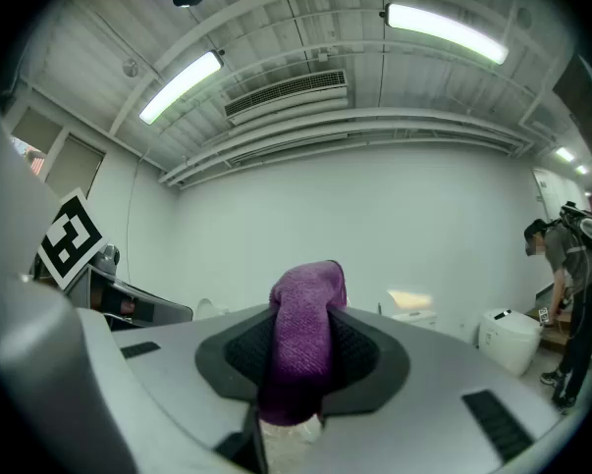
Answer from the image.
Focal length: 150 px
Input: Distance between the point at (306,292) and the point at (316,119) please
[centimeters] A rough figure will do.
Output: 177
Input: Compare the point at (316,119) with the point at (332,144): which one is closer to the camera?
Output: point at (316,119)
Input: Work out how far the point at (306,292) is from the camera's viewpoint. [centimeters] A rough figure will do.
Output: 10
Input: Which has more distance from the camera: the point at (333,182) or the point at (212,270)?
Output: point at (212,270)
